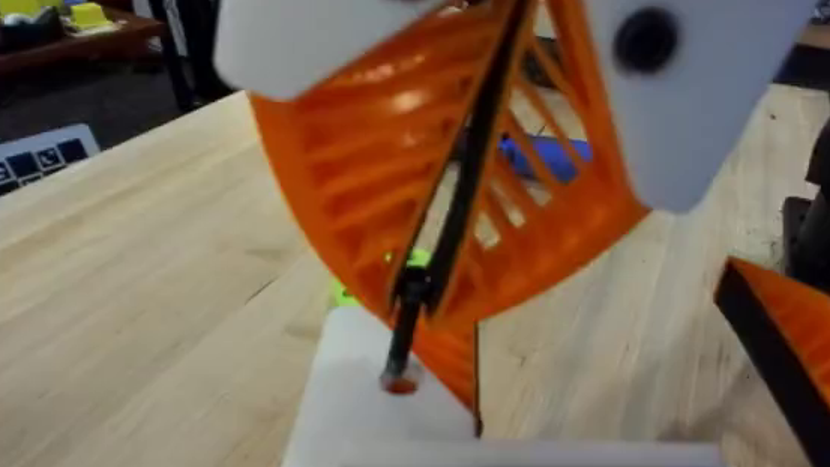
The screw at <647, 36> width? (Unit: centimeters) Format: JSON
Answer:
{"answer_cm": 1.1}
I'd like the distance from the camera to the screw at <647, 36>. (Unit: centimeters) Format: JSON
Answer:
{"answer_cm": 9.1}
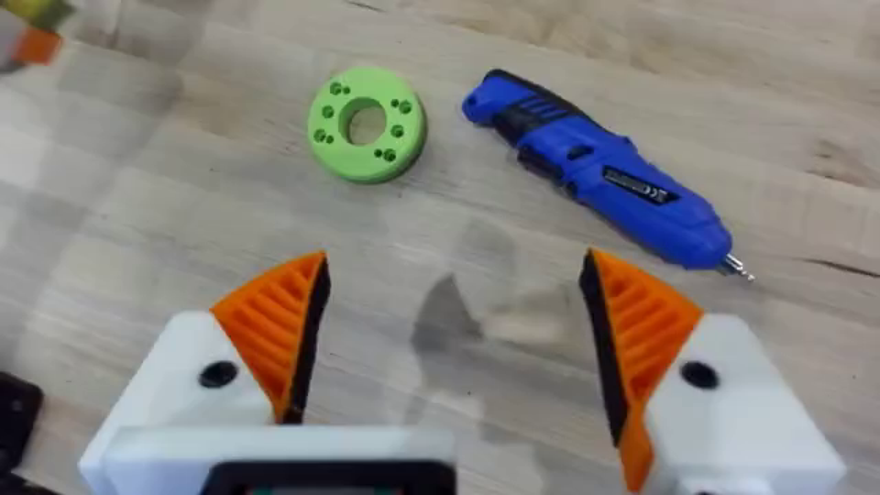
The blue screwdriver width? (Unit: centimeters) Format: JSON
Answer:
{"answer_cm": 4.7}
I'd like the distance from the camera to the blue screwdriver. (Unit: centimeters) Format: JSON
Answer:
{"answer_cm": 33.6}
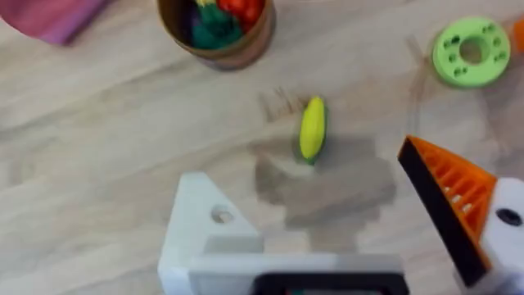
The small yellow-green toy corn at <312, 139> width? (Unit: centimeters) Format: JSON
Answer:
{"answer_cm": 3.5}
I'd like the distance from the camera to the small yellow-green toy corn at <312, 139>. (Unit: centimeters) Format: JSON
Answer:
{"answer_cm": 41.0}
